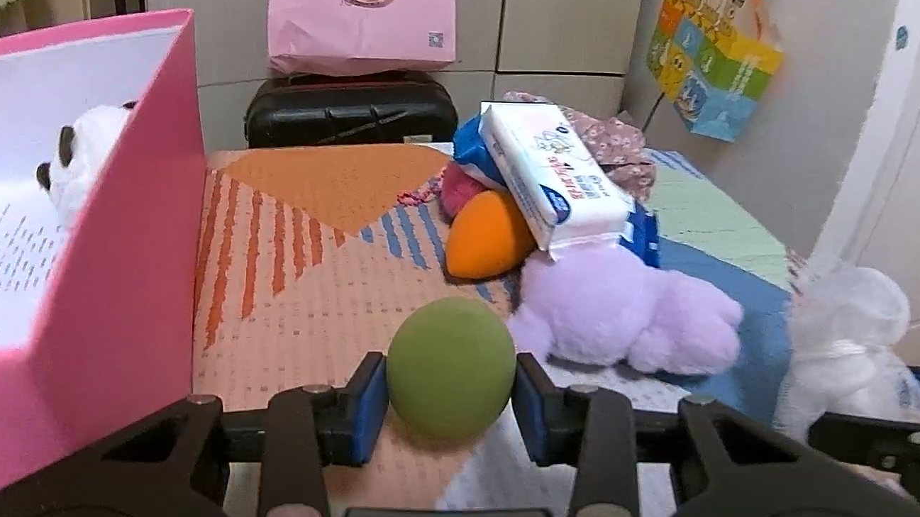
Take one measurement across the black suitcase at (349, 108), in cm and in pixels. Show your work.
Actual size ≈ 33.6 cm
Opposite edges: (247, 112), (453, 105)
Size in pixels = √((453 - 247)² + (112 - 105)²) = 206 px
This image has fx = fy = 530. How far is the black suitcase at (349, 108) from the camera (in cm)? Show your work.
Depth = focal length · actual size / size in pixels = 530 · 33.6 / 206 = 86.4 cm
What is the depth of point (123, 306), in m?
0.11
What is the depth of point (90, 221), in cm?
9.3
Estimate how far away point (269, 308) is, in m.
0.23
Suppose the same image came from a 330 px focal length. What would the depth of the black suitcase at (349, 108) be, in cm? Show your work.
Depth = focal length · actual size / size in pixels = 330 · 33.6 / 206 = 53.8 cm
